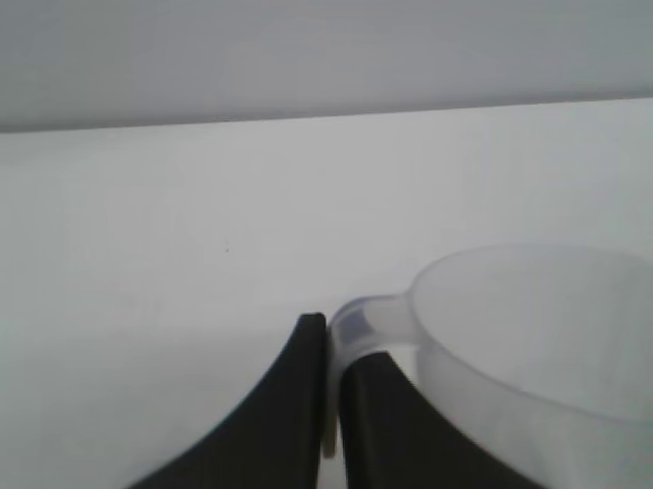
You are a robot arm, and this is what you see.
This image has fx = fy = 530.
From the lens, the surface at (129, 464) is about 16.2 centimetres away.
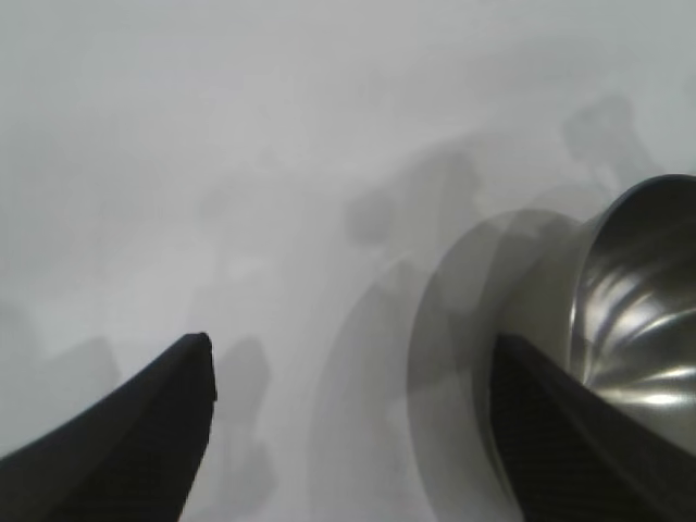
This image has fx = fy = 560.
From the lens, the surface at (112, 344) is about 22.2 centimetres away.
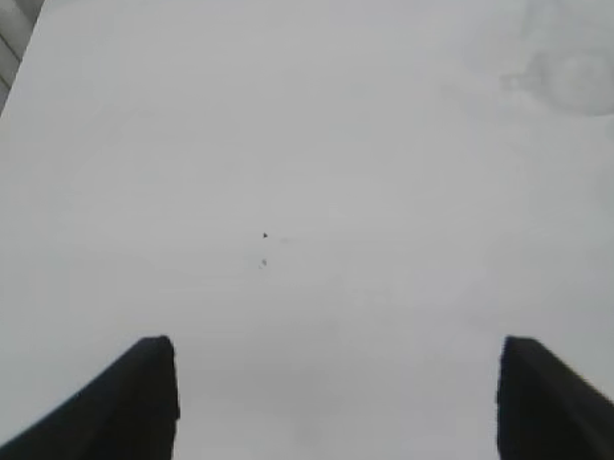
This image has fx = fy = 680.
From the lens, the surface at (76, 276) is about 41.8 centimetres away.
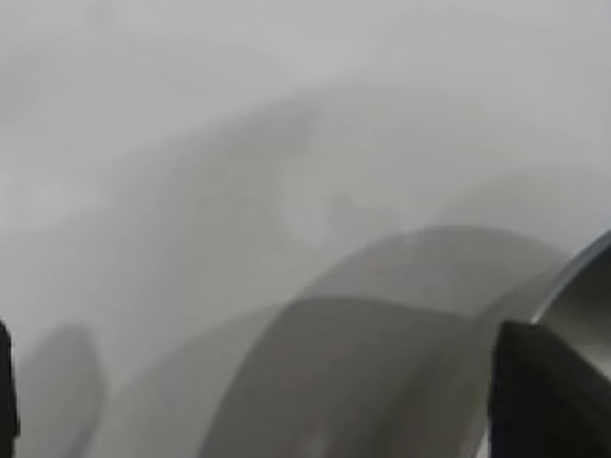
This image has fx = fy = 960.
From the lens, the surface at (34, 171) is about 25.2 centimetres away.
